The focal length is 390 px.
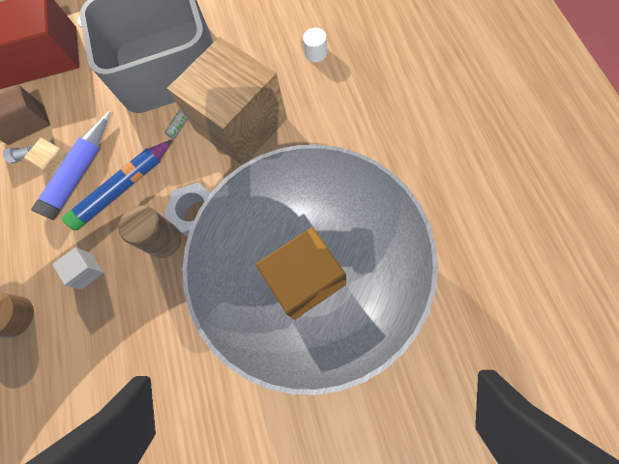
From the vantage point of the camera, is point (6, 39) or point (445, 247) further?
point (6, 39)

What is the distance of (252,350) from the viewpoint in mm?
271

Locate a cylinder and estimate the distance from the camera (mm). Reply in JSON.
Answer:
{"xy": [149, 231], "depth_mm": 285}

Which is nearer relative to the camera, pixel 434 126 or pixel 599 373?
pixel 599 373

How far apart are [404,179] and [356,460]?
21.7 cm

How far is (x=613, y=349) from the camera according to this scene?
0.909 feet

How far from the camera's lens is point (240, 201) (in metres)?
0.300

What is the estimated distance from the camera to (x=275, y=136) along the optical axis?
0.352m

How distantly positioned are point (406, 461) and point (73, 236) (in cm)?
32.1

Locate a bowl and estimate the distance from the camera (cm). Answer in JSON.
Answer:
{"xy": [358, 237], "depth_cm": 31.1}

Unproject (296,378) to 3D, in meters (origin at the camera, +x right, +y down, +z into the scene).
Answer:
(-0.008, 0.095, 0.254)

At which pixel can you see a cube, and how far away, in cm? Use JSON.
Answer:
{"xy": [230, 100], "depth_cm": 29.5}

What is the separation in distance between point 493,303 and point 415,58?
0.757 feet

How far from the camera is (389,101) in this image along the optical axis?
35.3 centimetres

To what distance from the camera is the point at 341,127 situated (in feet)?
1.147

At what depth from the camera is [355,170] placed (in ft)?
0.955

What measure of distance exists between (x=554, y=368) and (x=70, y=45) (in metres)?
0.510

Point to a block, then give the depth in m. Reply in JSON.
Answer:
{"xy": [77, 269], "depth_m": 0.306}

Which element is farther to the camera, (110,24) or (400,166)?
(110,24)

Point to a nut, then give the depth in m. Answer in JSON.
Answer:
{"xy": [183, 205], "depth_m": 0.329}

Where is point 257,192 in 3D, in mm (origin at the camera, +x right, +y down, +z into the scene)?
(-40, -31, 305)

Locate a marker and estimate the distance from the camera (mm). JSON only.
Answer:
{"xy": [114, 187], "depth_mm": 334}

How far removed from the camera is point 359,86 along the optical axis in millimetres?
361
